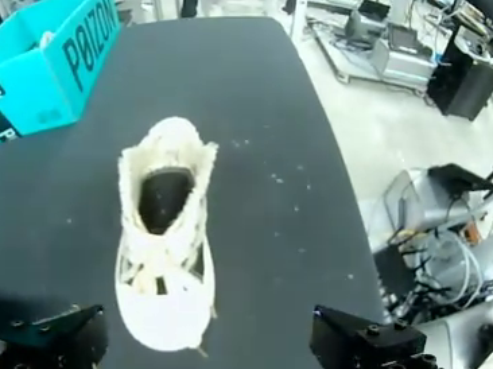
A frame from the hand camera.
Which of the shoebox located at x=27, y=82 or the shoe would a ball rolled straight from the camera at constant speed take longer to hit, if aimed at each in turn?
The shoebox

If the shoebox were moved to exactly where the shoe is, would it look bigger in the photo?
Yes

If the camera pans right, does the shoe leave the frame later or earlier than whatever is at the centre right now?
Earlier

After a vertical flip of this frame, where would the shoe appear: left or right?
Left

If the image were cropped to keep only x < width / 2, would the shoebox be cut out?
No

